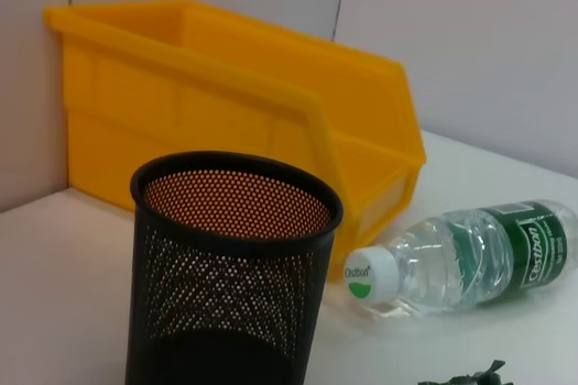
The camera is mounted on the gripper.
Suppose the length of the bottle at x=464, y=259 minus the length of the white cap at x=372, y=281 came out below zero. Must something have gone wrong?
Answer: Yes.
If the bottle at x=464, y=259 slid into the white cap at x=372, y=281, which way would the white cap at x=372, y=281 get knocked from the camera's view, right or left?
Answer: Left.
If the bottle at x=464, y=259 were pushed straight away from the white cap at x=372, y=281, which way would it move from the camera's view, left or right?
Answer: Right.
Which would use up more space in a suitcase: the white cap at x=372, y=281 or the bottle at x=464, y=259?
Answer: The bottle.
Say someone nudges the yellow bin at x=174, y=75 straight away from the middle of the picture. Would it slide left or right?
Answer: Left.
